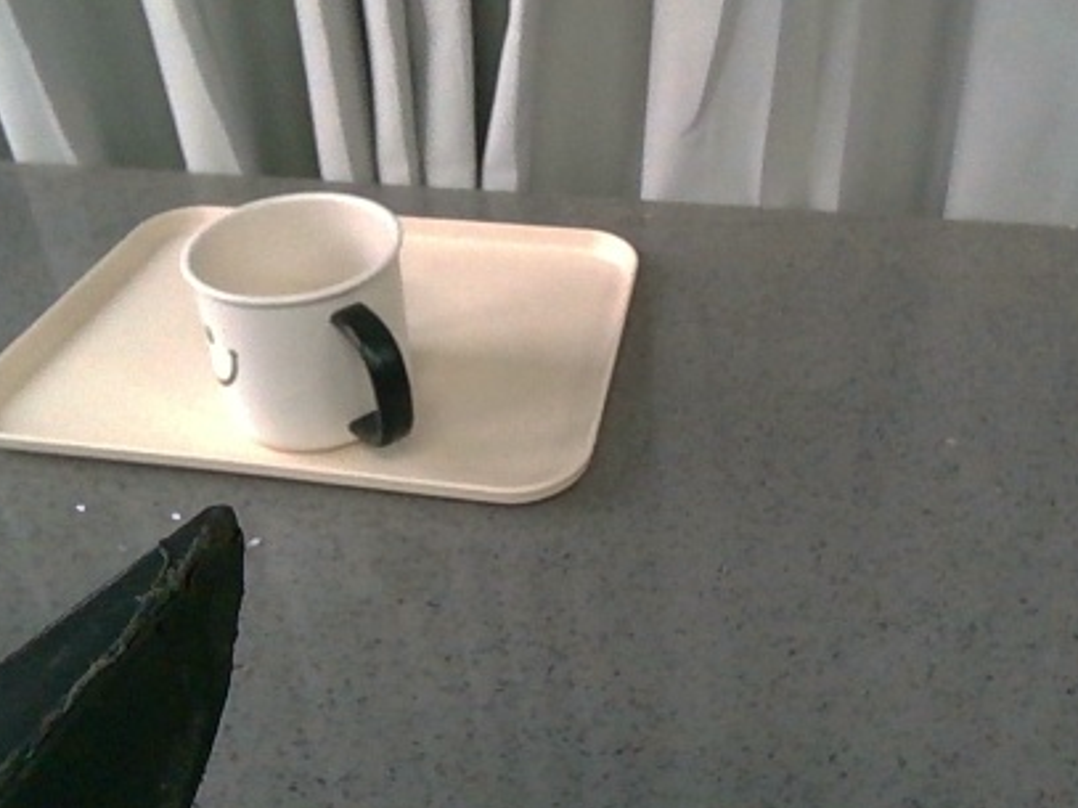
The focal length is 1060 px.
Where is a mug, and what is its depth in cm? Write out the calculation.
Location: (297, 319)
Opposite edges: (205, 328), (403, 318)
Span in pixels = √((403 − 205)² + (328 − 318)²) = 198 px
Actual span ≈ 8.2 cm
Distance from the camera = focal length × actual span / span in pixels = 1060 × 8.2 / 198 = 43.9 cm
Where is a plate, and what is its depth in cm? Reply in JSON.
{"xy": [517, 353], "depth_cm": 53.8}
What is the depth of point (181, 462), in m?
0.463
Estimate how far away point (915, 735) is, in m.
0.348
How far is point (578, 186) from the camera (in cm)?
70.1
